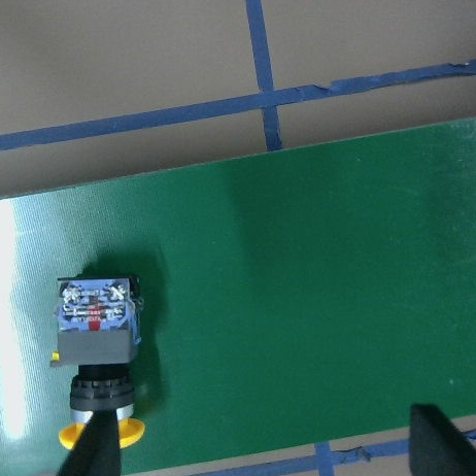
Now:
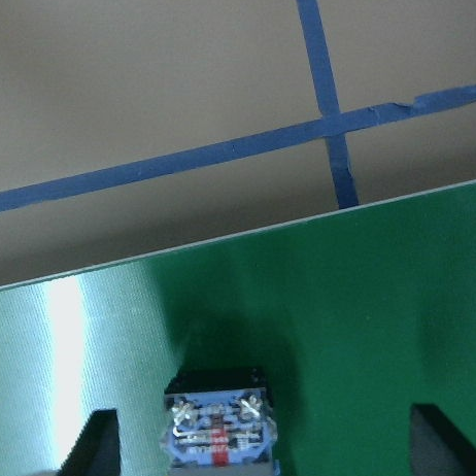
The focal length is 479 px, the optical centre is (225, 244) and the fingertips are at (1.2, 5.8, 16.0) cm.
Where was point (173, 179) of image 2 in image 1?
[139, 133]
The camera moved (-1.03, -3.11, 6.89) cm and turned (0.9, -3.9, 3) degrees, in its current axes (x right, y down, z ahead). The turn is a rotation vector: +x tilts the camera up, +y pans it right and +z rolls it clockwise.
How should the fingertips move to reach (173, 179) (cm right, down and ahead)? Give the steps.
Same point in image 1: (139, 133)
Lens distortion: small
Without the rotation = (139, 133) rotated by (-0.9, 3.9, -3) degrees = (167, 146)
Shift in y = 146 - 179 = -33 px
Pixels from centre = 146 - 244 = -98 px
Depth = (focal length * move down - pixels from centre * move ahead) / shift = (479 * (-3.11) - (-98) * 6.89) / (-33) = (-1489.69 - (-675.22)) / (-33) = -814.47 / (-33) = 24.7 cm
Right of the camera = (x - centre x) * depth / focal length = (173 - 225) * 24.7 / 479 = -2.7 cm
Down from the camera = (y - centre y) * depth / focal length = (179 - 244) * 24.7 / 479 = -3.4 cm
From the fingertips = (right, down, depth) - fingertips = (-2.7, -3.4, 24.7) - (1.2, 5.8, 16.0) = (-3.9, -9.2, 8.7) cm
If I closed now, would that point be between the fingertips? no
